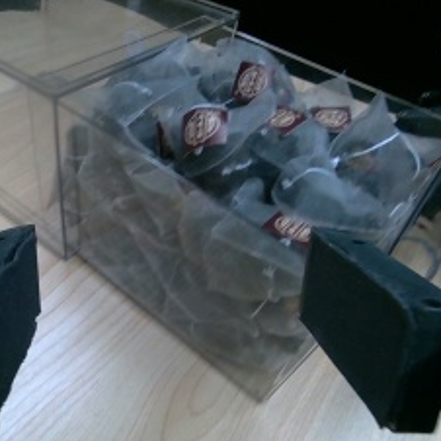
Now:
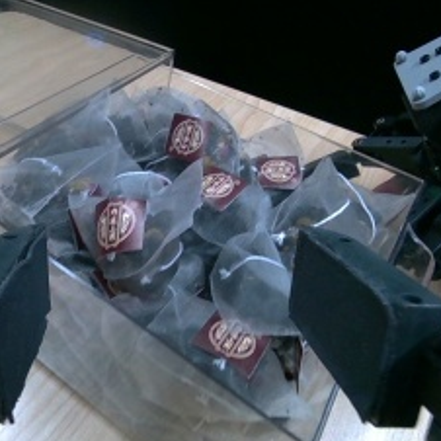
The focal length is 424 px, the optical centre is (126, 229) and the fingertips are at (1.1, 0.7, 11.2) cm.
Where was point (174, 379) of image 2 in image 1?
[244, 256]
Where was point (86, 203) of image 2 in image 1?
[173, 117]
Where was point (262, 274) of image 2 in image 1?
[320, 182]
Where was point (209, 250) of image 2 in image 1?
[270, 172]
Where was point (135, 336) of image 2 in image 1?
[212, 220]
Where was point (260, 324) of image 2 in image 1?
[318, 220]
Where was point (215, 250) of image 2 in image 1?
[275, 172]
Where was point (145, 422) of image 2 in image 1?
[205, 320]
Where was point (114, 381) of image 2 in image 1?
[181, 281]
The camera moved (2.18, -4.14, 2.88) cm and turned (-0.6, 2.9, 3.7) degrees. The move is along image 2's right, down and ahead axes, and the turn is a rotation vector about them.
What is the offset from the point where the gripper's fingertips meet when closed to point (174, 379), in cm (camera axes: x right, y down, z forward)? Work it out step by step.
In image 1: (244, 256)
Lens distortion: small
Corrected for the turn = (244, 256) rotated by (0.6, -2.9, -3.7) degrees = (222, 244)
Shift in y = 244 - 379 = -135 px
Pixels from centre = 244 - 229 = 15 px
Depth = (focal length × move down - pixels from centre × move ahead) / shift = (424 × (-4.14) - 15 × 2.88) / (-135) = (-1755.36 - 43.2) / (-135) = -1798.56 / (-135) = 13.3 cm
Right of the camera = (x - centre x) × depth / focal length = (174 - 126) × 13.3 / 424 = 1.5 cm
Down from the camera = (y - centre y) × depth / focal length = (379 - 229) × 13.3 / 424 = 4.7 cm
Offset = (right, down, depth) - fingertips = (1.5, 4.7, 13.3) - (1.1, 0.7, 11.2) = (0.4, 4.0, 2.1) cm
Between the fingers? no
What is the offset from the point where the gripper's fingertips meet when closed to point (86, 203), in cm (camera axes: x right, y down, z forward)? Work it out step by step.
In image 1: (173, 117)
Lens distortion: small
Corrected for the turn = (173, 117) rotated by (0.6, -2.9, -3.7) degrees = (144, 111)
Shift in y = 111 - 203 = -92 px
Pixels from centre = 111 - 229 = -118 px
Depth = (focal length × move down - pixels from centre × move ahead) / shift = (424 × (-4.14) - (-118) × 2.88) / (-92) = (-1755.36 - (-339.84)) / (-92) = -1415.52 / (-92) = 15.4 cm
Right of the camera = (x - centre x) × depth / focal length = (86 - 126) × 15.4 / 424 = -1.5 cm
Down from the camera = (y - centre y) × depth / focal length = (203 - 229) × 15.4 / 424 = -0.9 cm
Offset = (right, down, depth) - fingertips = (-1.5, -0.9, 15.4) - (1.1, 0.7, 11.2) = (-2.6, -1.6, 4.2) cm
Between the fingers? no
